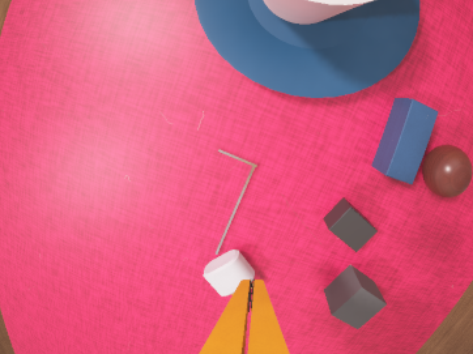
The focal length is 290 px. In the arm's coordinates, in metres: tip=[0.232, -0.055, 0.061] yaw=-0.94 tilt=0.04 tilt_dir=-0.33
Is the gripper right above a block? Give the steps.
Block: at (349, 225)
Spot straight below the gripper: (255, 213)
Gap right in the picture ≈ 0.070 m
Gap up in the picture ≈ -0.002 m
Picture right, in the arm's axes = (cos(yaw), sin(yaw)) = (cos(-0.94), sin(-0.94)) = (0.590, -0.808)
Picture up, in the arm's axes = (-sin(yaw), cos(yaw)) = (0.808, 0.590)
Move = gap right × picture right + gap up × picture up = 0.070 × (0.590, -0.808) + (-0.002) × (0.808, 0.590) = (0.040, -0.058) m
Target = tip + move = (0.232, -0.055) + (0.040, -0.058) = (0.272, -0.113) m
Distance to move = √(0.040² + (-0.058)²) = 0.070 m
Lined up (within 0.02 m)? 0.070 ≥ 0.02, so no
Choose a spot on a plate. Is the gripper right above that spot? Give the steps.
Plate: at (301, 47)
Spot straight below the gripper: (255, 213)
Gap right in the picture ≈ 0.035 m
Gap up in the picture ≈ 0.127 m
Picture right, in the arm's axes = (cos(yaw), sin(yaw)) = (cos(-0.94), sin(-0.94)) = (0.590, -0.808)
Picture up, in the arm's axes = (-sin(yaw), cos(yaw)) = (0.808, 0.590)
Move = gap right × picture right + gap up × picture up = 0.035 × (0.590, -0.808) + 0.127 × (0.808, 0.590) = (0.123, 0.047) m
Target = tip + move = (0.232, -0.055) + (0.123, 0.047) = (0.355, -0.008) m
Distance to move = √(0.123² + 0.047²) = 0.132 m
Lined up (within 0.02 m)? 0.132 ≥ 0.02, so no
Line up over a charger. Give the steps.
Charger: at (228, 272)
Spot straight below the gripper: (255, 213)
Gap right in the picture ≈ -0.023 m
Gap up in the picture ≈ -0.039 m
Picture right, in the arm's axes = (cos(yaw), sin(yaw)) = (cos(-0.94), sin(-0.94)) = (0.590, -0.808)
Picture up, in the arm's axes = (-sin(yaw), cos(yaw)) = (0.808, 0.590)
Move = gap right × picture right + gap up × picture up = -0.023 × (0.590, -0.808) + (-0.039) × (0.808, 0.590) = (-0.045, -0.004) m
Target = tip + move = (0.232, -0.055) + (-0.045, -0.004) = (0.187, -0.059) m
Distance to move = √((-0.045)² + (-0.004)²) = 0.045 m
Lined up already (within 0.02 m)? 0.045 ≥ 0.02, so no
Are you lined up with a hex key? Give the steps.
Hex key: at (241, 195)
Spot straight below the gripper: (255, 213)
Gap right in the picture ≈ -0.011 m
Gap up in the picture ≈ 0.018 m
Picture right, in the arm's axes = (cos(yaw), sin(yaw)) = (cos(-0.94), sin(-0.94)) = (0.590, -0.808)
Picture up, in the arm's axes = (-sin(yaw), cos(yaw)) = (0.808, 0.590)
Move = gap right × picture right + gap up × picture up = -0.011 × (0.590, -0.808) + 0.018 × (0.808, 0.590) = (0.008, 0.020) m
Target = tip + move = (0.232, -0.055) + (0.008, 0.020) = (0.240, -0.035) m
Distance to move = √(0.008² + 0.020²) = 0.022 m
Lined up (within 0.02 m)? 0.022 ≥ 0.02, so no
